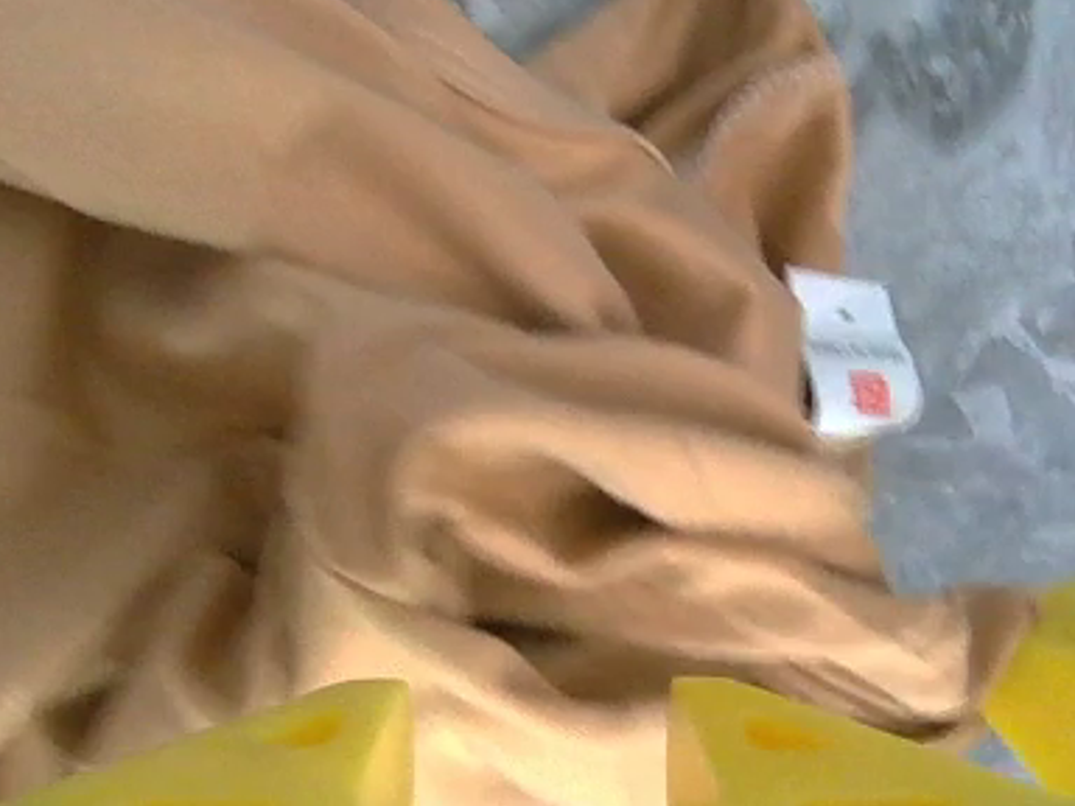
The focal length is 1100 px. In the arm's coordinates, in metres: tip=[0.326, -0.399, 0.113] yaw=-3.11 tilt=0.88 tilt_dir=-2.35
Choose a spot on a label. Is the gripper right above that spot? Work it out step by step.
Label: pixel (860, 365)
Spot straight below the gripper: (328, 677)
Offset right in the picture ≈ 0.130 m
Offset up in the picture ≈ 0.042 m
Picture right, in the arm's axes = (cos(yaw), sin(yaw)) = (cos(-3.11), sin(-3.11)) = (-1.000, -0.032)
Picture up, in the arm's axes = (-sin(yaw), cos(yaw)) = (0.032, -1.000)
Move = offset right * picture right + offset up * picture up = 0.130 * (-1.000, -0.032) + 0.042 * (0.032, -1.000) = (-0.129, -0.046) m
New position = tip + move = (0.326, -0.399) + (-0.129, -0.046) = (0.197, -0.445) m
Distance to move = sqrt((-0.129)^2 + (-0.046)^2) = 0.137 m
Lined up (within 0.02 m)? 0.137 >= 0.02, so no
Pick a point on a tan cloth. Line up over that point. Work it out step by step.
Tan cloth: pixel (146, 340)
Spot straight below the gripper: (328, 677)
Offset right in the picture ≈ -0.010 m
Offset up in the picture ≈ 0.038 m
Picture right, in the arm's axes = (cos(yaw), sin(yaw)) = (cos(-3.11), sin(-3.11)) = (-1.000, -0.032)
Picture up, in the arm's axes = (-sin(yaw), cos(yaw)) = (0.032, -1.000)
Move = offset right * picture right + offset up * picture up = -0.010 * (-1.000, -0.032) + 0.038 * (0.032, -1.000) = (0.011, -0.038) m
New position = tip + move = (0.326, -0.399) + (0.011, -0.038) = (0.337, -0.437) m
Distance to move = sqrt(0.011^2 + (-0.038)^2) = 0.040 m
Lined up before the move (within 0.02 m)? 0.040 >= 0.02, so no
